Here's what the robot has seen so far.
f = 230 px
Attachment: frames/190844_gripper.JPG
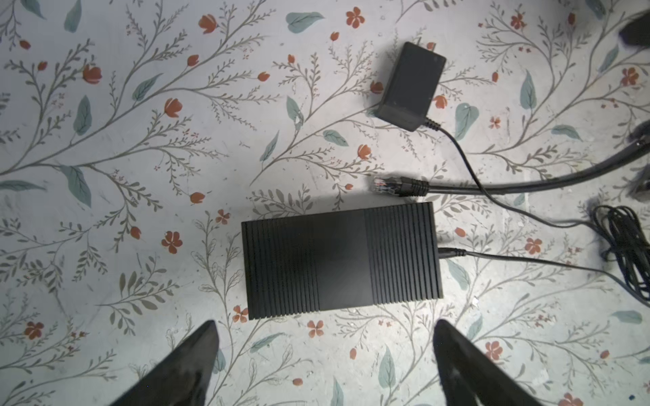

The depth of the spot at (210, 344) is 90 millimeters.
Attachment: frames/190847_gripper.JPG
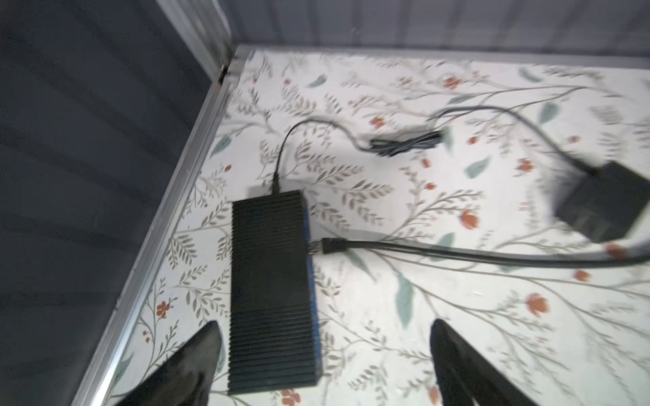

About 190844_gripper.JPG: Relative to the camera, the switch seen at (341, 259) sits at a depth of 167 millimeters.
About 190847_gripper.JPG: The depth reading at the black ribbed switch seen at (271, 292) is 180 millimeters.
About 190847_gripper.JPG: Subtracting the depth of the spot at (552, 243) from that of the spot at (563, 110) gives 35 millimeters.
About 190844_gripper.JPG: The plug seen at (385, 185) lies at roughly 182 millimeters from the camera.
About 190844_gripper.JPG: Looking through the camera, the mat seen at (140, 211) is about 190 millimeters away.
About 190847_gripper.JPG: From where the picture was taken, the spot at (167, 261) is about 228 millimeters away.
